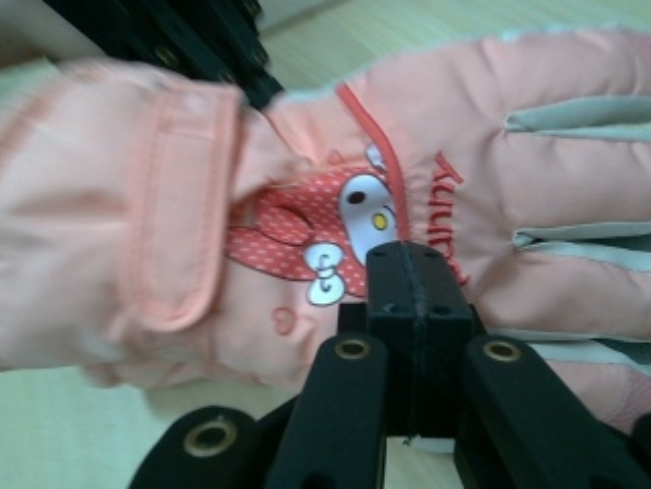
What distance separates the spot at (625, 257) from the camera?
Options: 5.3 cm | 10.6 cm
10.6 cm
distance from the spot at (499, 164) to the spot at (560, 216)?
1.9 cm.
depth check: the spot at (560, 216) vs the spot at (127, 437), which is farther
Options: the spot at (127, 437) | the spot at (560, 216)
the spot at (127, 437)
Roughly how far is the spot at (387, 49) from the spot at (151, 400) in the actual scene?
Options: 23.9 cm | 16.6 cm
23.9 cm
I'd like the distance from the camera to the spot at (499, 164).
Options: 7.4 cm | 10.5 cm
10.5 cm
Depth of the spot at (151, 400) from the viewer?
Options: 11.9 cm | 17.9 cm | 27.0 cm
17.9 cm
